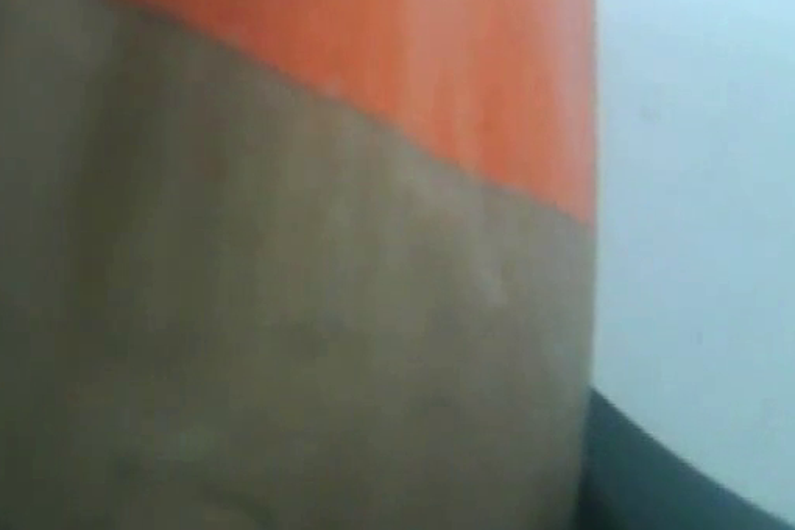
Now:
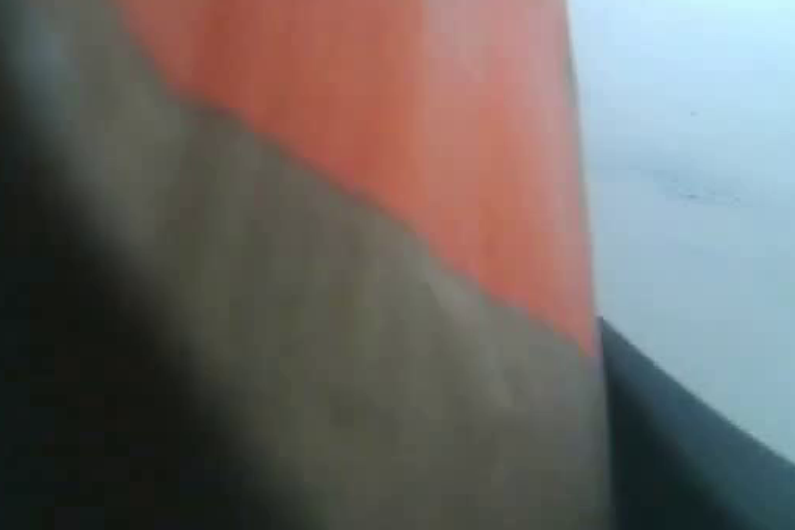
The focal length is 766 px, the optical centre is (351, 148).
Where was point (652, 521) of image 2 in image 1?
on the gripper
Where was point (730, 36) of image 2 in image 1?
out of view
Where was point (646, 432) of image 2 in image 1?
on the gripper
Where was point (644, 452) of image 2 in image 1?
on the gripper
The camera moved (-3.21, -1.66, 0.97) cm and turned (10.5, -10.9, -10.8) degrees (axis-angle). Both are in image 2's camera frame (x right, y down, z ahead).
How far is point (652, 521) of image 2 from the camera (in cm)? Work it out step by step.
Match in image 1: it moves with the camera, so can't triangulate
Estimated depth: about 6.6 cm
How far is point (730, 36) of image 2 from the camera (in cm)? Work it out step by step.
Match in image 1: out of view, so can't triangulate
Estimated depth: about 19.6 cm
